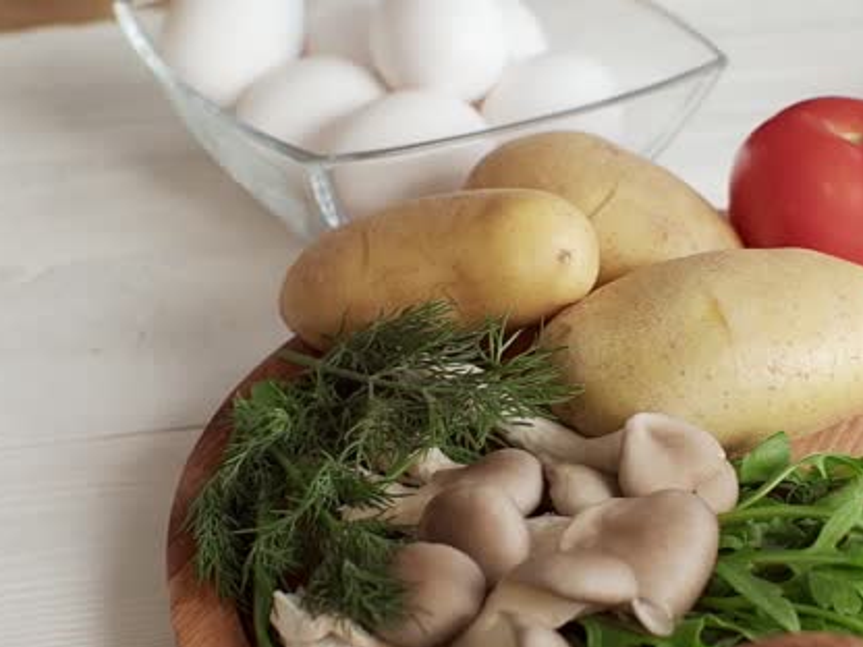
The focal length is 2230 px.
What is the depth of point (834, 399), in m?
0.673
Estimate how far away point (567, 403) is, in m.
0.672
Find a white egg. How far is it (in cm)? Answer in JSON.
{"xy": [413, 166], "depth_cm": 75.0}
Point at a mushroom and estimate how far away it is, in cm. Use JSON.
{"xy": [631, 459], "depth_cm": 61.9}
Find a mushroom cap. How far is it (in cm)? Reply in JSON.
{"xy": [654, 546], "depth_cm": 57.5}
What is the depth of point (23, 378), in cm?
76.1
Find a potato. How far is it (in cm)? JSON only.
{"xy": [739, 345], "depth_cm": 65.9}
